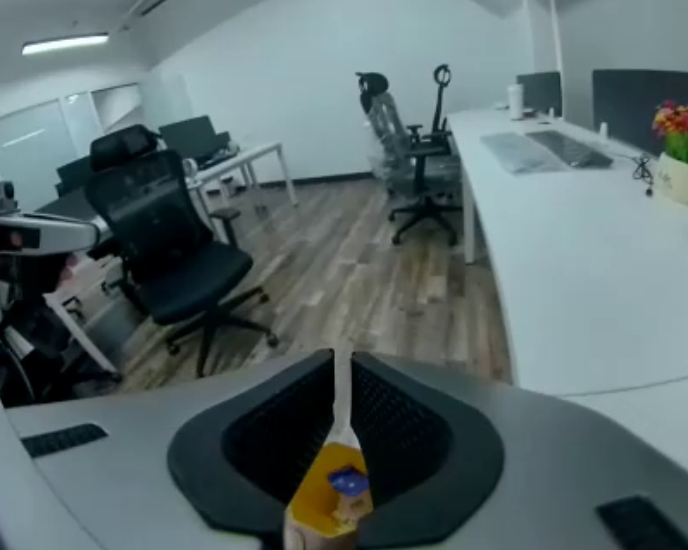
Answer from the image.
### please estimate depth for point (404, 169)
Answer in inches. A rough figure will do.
Estimated at 61 in.

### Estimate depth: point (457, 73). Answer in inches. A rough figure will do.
Its depth is about 79 in.

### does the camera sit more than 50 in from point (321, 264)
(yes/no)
yes

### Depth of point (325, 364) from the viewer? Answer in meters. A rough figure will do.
Somewhere near 0.10 m.

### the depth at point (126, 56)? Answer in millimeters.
Roughly 2426 mm from the viewpoint.

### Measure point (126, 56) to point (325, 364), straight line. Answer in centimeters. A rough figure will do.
About 526 cm, straight-line.

